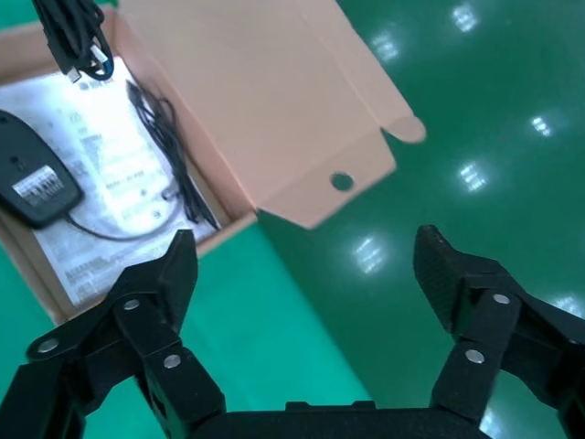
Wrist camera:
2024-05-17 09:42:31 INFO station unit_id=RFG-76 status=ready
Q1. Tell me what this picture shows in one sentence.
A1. A black two-fingered gripper is positioned near an open cardboard box containing a black device, cables and printed paper, with green surfaces around it.

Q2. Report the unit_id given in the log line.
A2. RFG-76

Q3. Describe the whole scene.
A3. An open cardboard box sits at the upper left, holding a black device with a barcode label, black cables and printed white paper. Around it are a lighter green surface and a glossy dark green one that reflects bright lights. The two black jaws of a gripper reach in from the bottom of the view.

Q4. Need depth of the mouse at <14, 166> from the camera. (in inches) Answer in JSON.
A4. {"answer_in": 12.1}

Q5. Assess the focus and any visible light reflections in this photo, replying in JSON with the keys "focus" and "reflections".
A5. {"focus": "slightly soft", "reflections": "bright white spots on the glossy green surface"}

